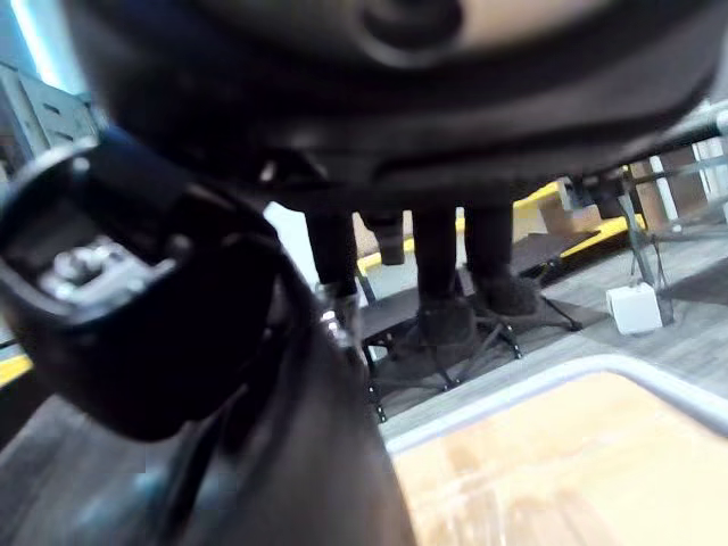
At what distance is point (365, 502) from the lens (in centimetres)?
7.6

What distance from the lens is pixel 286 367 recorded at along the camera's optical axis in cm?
7.0

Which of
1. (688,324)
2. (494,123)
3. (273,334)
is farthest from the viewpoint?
(688,324)

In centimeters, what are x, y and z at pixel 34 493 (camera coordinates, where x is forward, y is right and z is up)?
(6.0, -6.0, -3.8)

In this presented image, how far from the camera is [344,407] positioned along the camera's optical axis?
0.075 metres

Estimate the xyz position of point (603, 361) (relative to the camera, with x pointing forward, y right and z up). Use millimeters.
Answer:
(285, 191, -68)

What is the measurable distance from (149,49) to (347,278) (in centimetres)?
8.2

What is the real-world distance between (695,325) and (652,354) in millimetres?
210

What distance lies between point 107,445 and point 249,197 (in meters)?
0.047

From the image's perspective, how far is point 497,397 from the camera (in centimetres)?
29.7

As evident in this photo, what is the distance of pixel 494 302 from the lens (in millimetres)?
111

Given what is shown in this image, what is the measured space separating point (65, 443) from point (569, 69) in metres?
0.101

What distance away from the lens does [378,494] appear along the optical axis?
3.17 inches

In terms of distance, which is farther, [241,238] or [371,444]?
[371,444]

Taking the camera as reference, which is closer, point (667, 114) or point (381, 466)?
point (667, 114)

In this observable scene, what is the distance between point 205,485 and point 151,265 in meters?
0.039

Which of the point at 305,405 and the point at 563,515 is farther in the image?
the point at 563,515

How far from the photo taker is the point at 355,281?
0.408 feet

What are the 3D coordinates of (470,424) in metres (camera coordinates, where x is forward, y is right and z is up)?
(0.276, 0.079, -0.116)

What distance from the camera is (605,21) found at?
0.040 m

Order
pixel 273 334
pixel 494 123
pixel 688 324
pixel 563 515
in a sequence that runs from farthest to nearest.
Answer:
pixel 688 324 > pixel 563 515 > pixel 273 334 > pixel 494 123

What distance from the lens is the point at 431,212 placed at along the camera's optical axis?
0.103 metres

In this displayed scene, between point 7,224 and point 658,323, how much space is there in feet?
5.334
